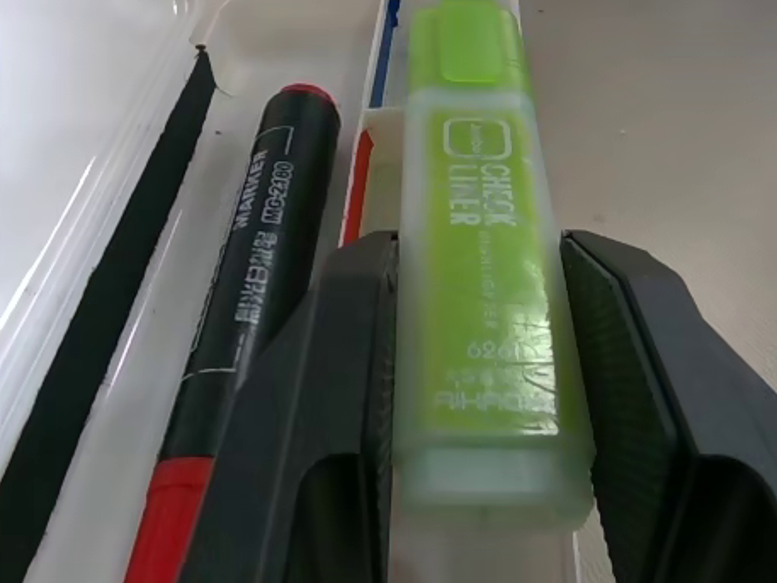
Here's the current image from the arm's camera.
What gripper opening do I need for the green marker? (in cm) Digits only.
2
How far into the scene is the green marker, counting from the camera? (in cm) Digits only.
8
